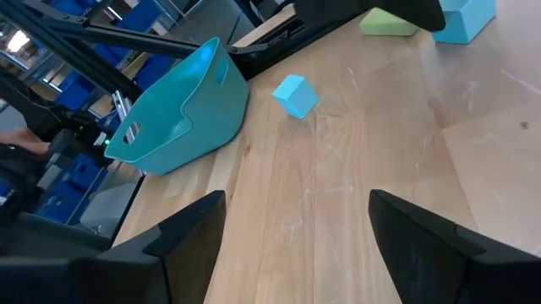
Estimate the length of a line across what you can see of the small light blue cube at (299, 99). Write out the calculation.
Real span ≈ 4.1 cm
Endpoints: (281, 81), (310, 110)
Span in the image = √((310 − 281)² + (110 − 81)²) = 41 px
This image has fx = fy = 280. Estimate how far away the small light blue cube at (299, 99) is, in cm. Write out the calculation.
Distance = focal length × real span ÷ span in the image = 280 × 4.1 ÷ 41 = 28.0 cm
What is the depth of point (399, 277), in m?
0.086
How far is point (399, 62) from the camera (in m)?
0.239
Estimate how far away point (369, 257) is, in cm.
15.9
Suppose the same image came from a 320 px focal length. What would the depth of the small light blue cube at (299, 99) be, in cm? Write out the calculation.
Distance = focal length × real span ÷ span in the image = 320 × 4.1 ÷ 41 = 32.0 cm
